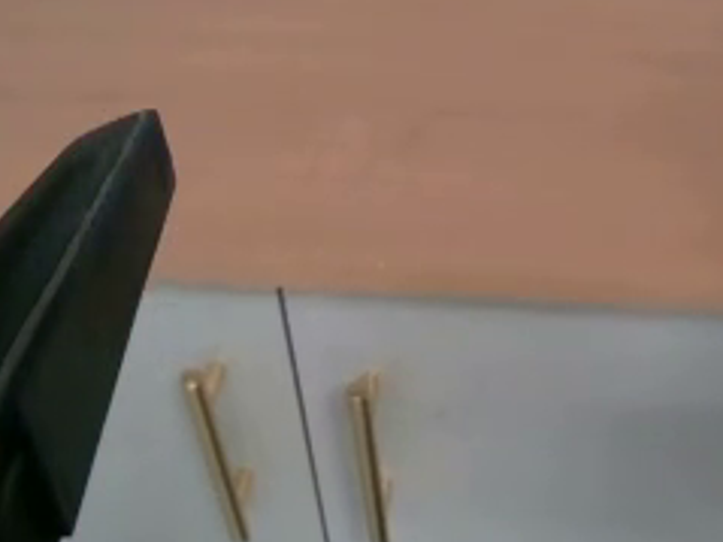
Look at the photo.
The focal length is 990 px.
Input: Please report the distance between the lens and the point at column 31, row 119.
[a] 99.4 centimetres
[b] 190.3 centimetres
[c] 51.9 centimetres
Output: c
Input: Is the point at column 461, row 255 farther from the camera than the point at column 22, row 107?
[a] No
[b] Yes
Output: a
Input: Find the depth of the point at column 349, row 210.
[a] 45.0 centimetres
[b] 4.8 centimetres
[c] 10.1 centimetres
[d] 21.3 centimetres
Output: a
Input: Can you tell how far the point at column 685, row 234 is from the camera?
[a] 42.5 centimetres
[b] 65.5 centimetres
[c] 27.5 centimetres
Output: a
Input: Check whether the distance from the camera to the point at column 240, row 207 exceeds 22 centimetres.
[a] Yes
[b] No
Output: a
